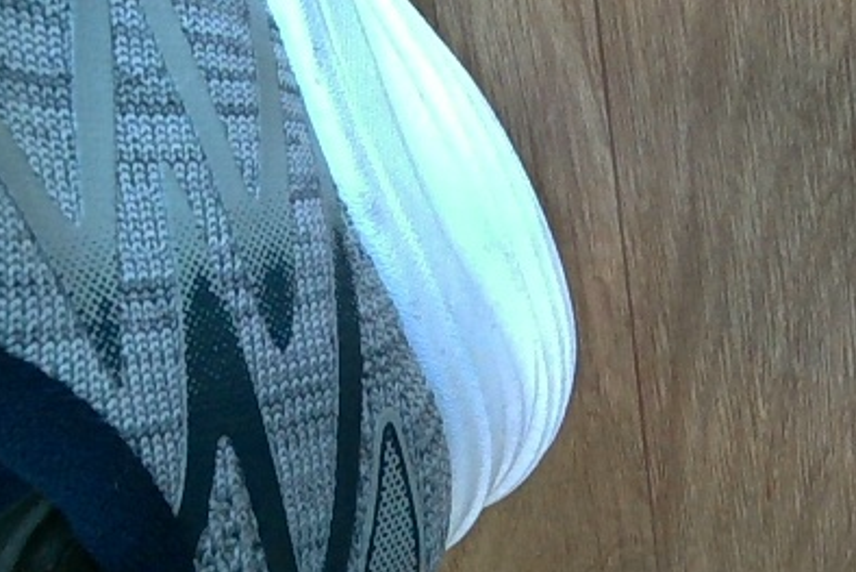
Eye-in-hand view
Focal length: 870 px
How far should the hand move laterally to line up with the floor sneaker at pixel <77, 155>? Left: 0.043 meters
